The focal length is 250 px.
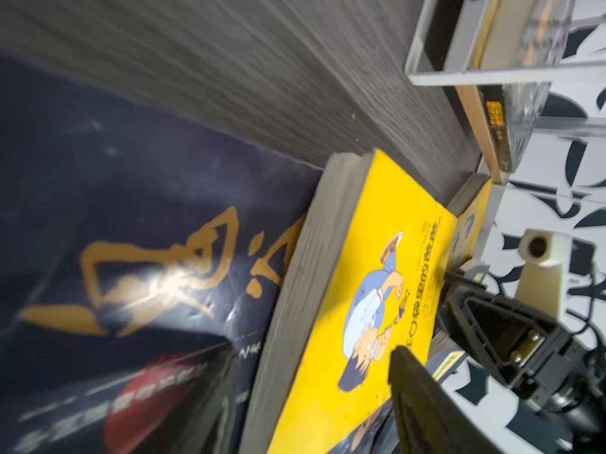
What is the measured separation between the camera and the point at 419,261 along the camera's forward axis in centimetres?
17.7

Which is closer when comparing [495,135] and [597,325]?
[495,135]

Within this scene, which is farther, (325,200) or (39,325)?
(325,200)

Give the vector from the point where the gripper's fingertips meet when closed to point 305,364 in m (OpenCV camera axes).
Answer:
(-0.002, 0.003, 0.005)

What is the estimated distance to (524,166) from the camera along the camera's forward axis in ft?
2.220

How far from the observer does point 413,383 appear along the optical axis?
0.074 m

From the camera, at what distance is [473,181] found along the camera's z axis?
32.8cm

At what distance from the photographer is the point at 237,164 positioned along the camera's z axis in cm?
7.1

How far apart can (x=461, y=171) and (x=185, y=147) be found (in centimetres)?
33.4

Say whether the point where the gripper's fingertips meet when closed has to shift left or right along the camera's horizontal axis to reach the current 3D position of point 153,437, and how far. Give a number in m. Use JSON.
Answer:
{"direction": "left", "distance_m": 0.036}

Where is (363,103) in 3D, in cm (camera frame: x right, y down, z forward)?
(3.3, -6.2, 13.4)

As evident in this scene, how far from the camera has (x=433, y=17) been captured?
148 millimetres

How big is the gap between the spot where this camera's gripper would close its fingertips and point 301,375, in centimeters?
0.8

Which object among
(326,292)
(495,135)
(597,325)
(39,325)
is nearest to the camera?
(39,325)

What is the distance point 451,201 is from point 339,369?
263 mm

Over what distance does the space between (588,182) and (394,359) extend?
2.785ft

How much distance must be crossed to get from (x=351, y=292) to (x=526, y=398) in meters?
0.209

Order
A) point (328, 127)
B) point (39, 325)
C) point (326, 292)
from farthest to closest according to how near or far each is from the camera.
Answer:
point (328, 127) → point (326, 292) → point (39, 325)

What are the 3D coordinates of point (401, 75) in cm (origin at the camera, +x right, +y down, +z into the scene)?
(6.0, -8.7, 15.0)

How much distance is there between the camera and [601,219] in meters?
0.572

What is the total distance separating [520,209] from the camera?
67.3 centimetres

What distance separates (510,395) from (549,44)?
796mm

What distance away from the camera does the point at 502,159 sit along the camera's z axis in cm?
24.7

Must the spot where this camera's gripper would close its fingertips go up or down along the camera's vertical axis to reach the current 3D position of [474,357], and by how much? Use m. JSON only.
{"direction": "down", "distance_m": 0.064}

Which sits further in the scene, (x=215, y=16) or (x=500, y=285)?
(x=500, y=285)

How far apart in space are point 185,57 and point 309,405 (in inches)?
5.14

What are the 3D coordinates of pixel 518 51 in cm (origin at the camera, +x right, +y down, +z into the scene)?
(11.3, -8.6, 12.6)
